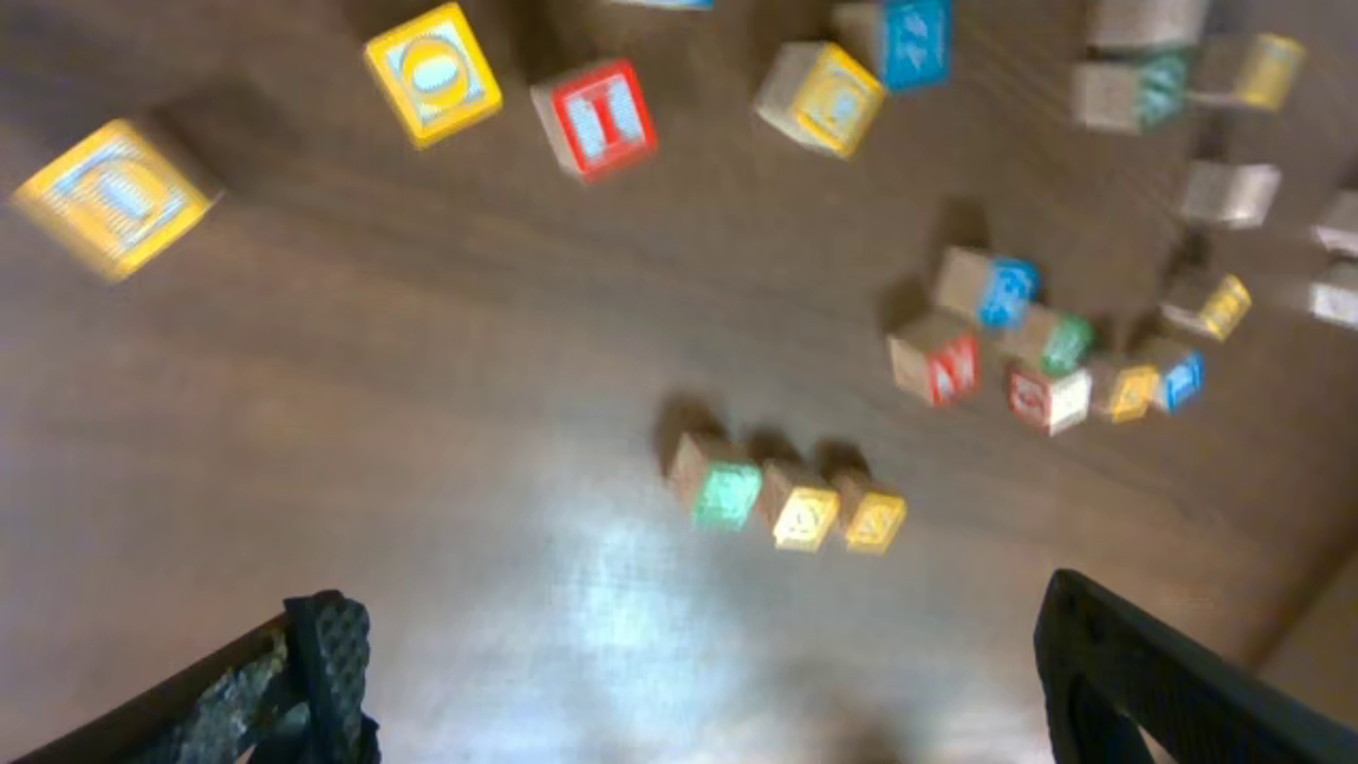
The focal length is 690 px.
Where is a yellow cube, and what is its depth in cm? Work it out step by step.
Location: (115, 200)
Endpoints: (63, 241), (174, 152)
Span in pixels = √((174 − 63)² + (241 − 152)²) = 142 px
Real span ≈ 3.5 cm
Depth = focal length × real span ÷ span in pixels = 690 × 3.5 ÷ 142 = 17.0 cm
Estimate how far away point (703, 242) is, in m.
0.289
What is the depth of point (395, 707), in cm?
32.9
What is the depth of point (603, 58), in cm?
24.1
